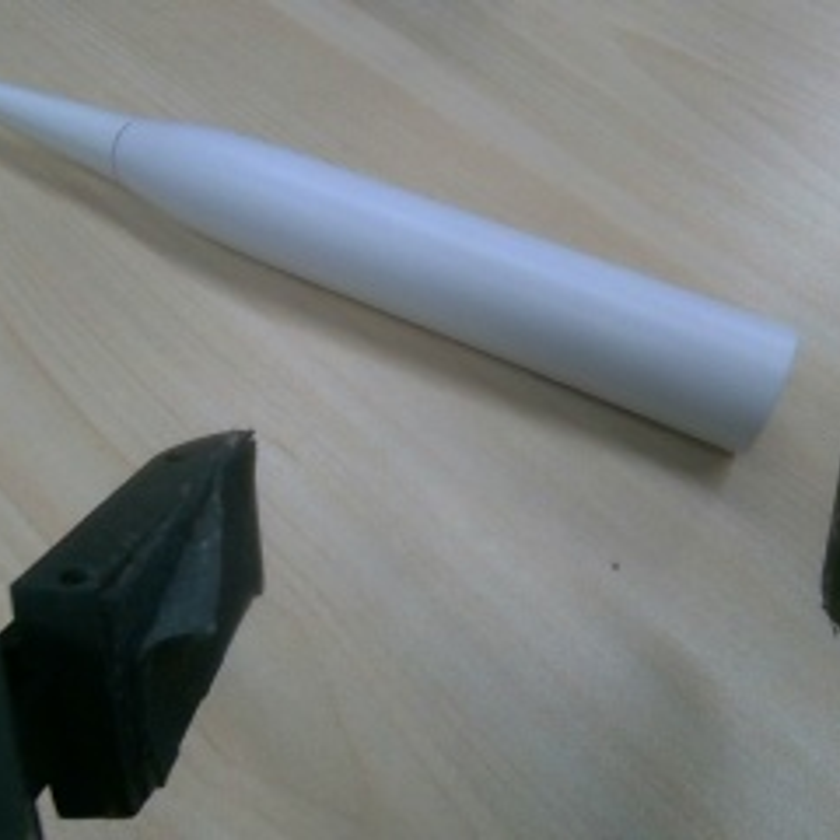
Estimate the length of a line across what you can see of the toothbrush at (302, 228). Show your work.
Physical size ≈ 2.4 cm
Edges: (286, 269), (328, 165)
Apparent size = sqrt((328 - 286)^2 + (269 - 165)^2) = 112 px
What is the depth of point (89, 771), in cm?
6.5
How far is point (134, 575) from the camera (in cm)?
6.5
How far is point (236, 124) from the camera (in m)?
0.199
